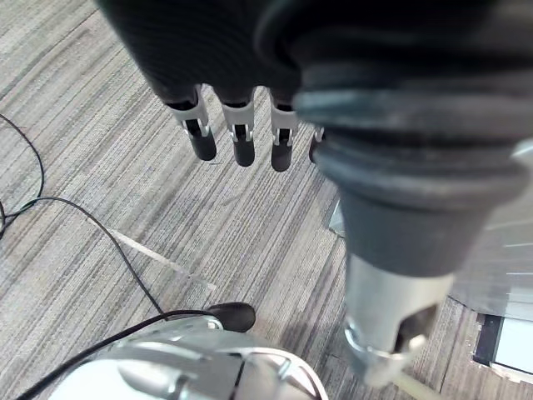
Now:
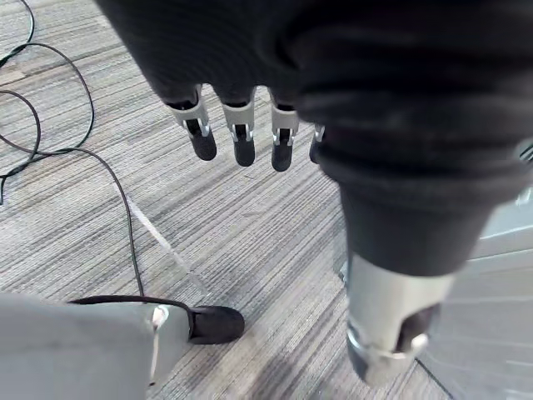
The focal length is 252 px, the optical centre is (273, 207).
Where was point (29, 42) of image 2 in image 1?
out of view
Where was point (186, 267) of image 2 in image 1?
[185, 271]
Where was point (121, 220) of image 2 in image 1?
[110, 250]
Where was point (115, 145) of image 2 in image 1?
[73, 180]
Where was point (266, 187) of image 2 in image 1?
[236, 168]
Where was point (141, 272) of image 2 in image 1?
[148, 289]
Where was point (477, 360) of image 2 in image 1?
[469, 275]
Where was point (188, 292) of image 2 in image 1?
[196, 292]
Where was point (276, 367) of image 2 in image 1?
[293, 328]
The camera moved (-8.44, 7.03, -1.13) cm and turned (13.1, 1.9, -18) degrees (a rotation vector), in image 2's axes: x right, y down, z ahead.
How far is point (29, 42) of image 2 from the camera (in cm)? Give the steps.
In image 1: out of view, so can't triangulate
Estimated depth: about 58.9 cm
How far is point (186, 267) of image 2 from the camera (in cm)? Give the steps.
In image 1: (185, 271)
Lens distortion: small
With the camera's turn undone = (185, 271) rotated by (-13.1, -1.9, 18) degrees = (142, 302)
Parallax in x = 142 - 186 = -44 px
Pixels from centre = 142 - 273 = -131 px
Depth = (focal length * move right - pixels from centre * move ahead) / parallax = (252 * (-8.44) - (-131) * (-1.13)) / (-44) = (-2126.88 - 148.03) / (-44) = -2274.91 / (-44) = 51.7 cm
